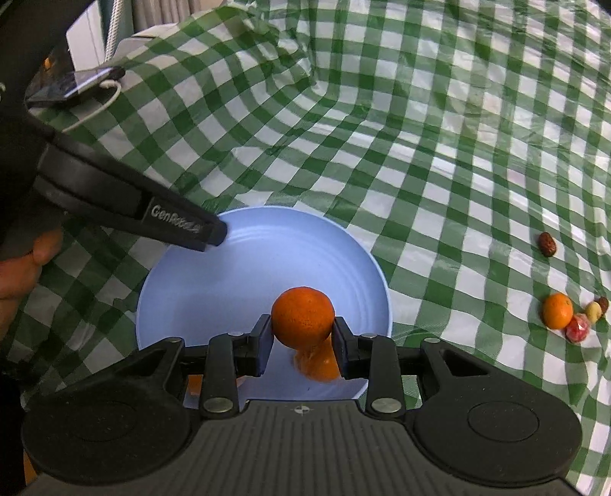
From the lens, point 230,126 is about 35.2 centimetres away.
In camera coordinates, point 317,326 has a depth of 13.5 centimetres.
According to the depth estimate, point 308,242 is 26.4 centimetres from the camera.
